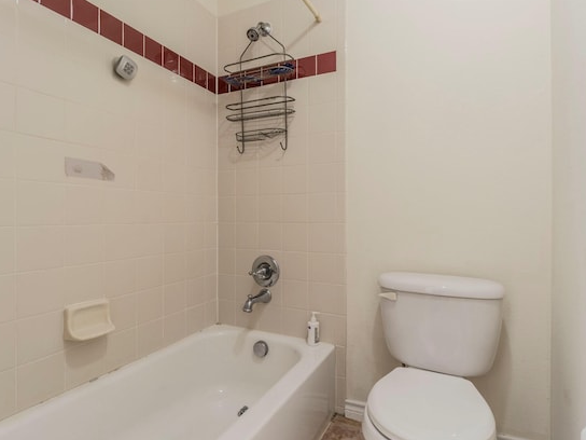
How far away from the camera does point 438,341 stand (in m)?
1.28

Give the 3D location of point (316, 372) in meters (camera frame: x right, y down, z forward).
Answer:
(0.10, 0.64, 1.41)

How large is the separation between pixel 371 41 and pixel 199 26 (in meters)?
0.89

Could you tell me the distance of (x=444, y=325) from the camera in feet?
4.17

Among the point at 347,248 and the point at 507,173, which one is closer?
the point at 507,173

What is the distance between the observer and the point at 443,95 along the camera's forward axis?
1460 mm

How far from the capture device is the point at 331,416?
162 cm

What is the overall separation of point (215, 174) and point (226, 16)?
88 centimetres

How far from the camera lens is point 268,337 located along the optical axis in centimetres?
172

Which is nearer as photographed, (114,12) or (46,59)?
(46,59)

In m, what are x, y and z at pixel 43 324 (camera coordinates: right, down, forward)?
(-0.82, 0.34, 1.09)

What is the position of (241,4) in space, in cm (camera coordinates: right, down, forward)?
(-28, -117, 184)

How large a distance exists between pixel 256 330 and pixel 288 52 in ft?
4.79

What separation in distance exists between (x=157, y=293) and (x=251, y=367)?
2.00 ft

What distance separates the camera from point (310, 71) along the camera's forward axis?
1683mm

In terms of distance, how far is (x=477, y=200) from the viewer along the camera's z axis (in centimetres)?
141

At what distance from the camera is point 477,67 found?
141 centimetres

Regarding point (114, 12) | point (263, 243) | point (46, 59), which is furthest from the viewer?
point (263, 243)

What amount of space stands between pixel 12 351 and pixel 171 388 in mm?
682

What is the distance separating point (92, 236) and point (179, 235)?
445 millimetres

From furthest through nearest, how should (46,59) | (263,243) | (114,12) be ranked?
(263,243)
(114,12)
(46,59)

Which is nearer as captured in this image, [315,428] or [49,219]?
[49,219]

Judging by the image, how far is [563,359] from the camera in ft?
3.84
